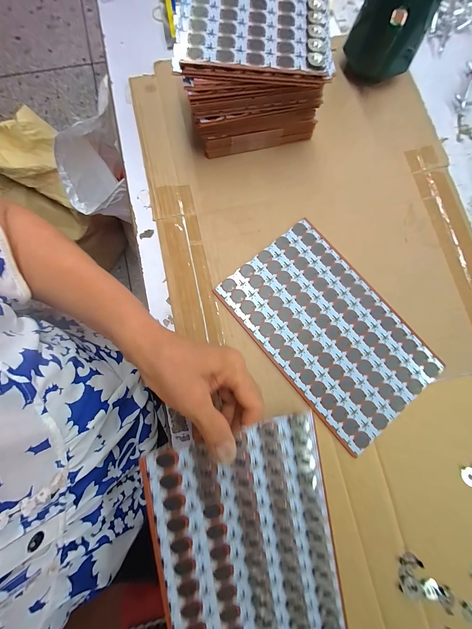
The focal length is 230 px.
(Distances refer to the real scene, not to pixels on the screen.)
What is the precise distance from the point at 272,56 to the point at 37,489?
439mm

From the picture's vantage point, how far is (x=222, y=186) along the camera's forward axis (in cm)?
31.8

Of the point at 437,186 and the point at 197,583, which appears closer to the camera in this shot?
the point at 197,583

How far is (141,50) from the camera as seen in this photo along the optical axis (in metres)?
0.359

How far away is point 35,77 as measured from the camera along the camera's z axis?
1.346m

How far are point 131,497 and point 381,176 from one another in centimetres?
52.2

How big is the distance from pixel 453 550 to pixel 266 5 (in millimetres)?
613

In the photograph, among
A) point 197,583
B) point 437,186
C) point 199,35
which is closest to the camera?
point 197,583

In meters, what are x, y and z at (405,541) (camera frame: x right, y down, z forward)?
(0.184, 0.247, 0.253)

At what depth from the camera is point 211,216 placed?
12.16 inches

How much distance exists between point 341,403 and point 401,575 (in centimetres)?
17.7

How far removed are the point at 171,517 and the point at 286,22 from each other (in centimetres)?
48.7

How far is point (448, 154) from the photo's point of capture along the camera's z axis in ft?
1.117

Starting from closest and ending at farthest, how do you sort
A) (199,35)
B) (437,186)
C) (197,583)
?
(197,583) < (199,35) < (437,186)

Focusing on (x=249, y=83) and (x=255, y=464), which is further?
(x=249, y=83)

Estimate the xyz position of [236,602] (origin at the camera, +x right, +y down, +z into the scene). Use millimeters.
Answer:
(0, 250, 202)

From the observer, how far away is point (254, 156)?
330 millimetres

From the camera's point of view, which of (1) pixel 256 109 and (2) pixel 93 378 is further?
(1) pixel 256 109

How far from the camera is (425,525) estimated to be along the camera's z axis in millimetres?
261

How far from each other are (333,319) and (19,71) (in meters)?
2.257

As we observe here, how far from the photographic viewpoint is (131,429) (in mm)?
272

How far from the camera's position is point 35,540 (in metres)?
0.174

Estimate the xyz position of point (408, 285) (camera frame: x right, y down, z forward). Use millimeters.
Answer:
(230, -38, 309)
